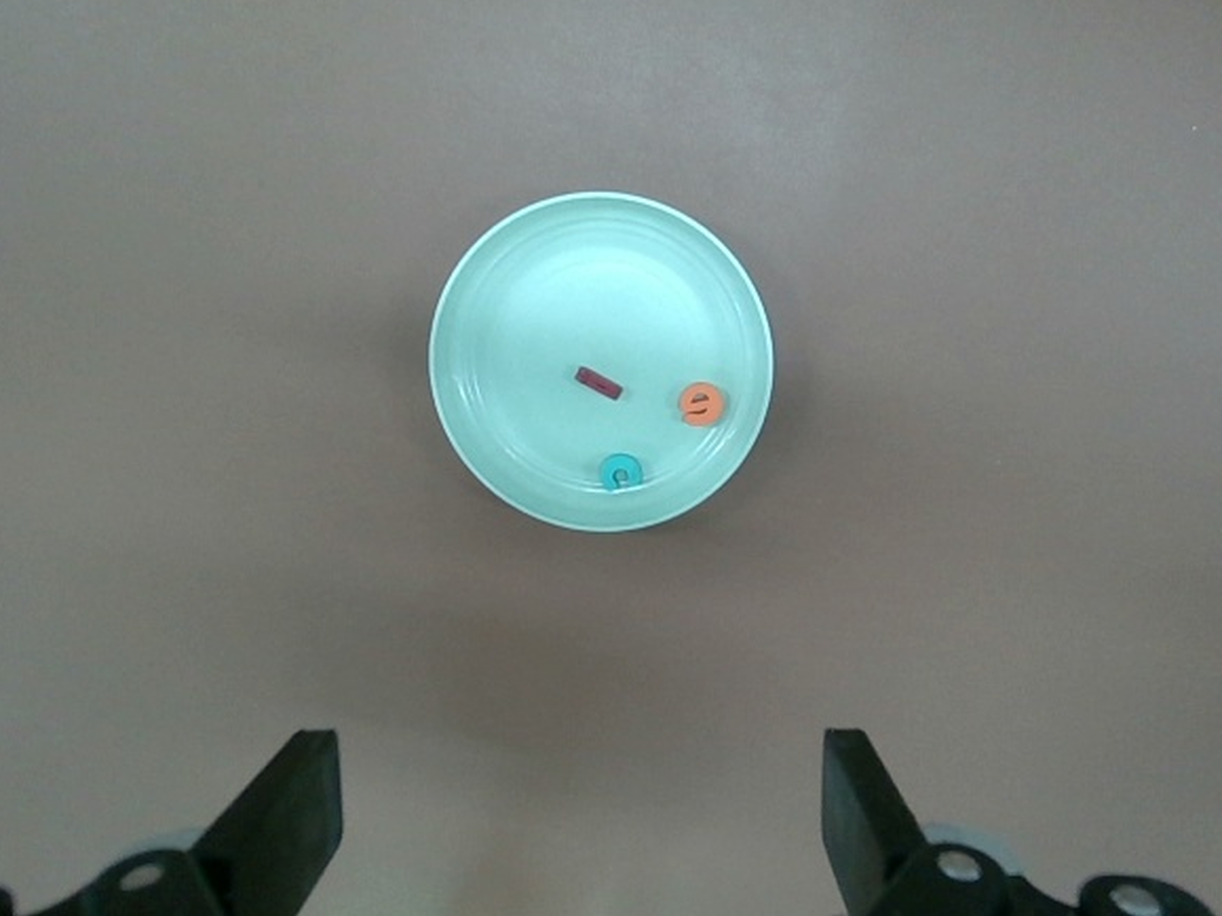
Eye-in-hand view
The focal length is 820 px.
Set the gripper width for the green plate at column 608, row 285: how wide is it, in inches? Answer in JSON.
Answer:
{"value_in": 7.7}
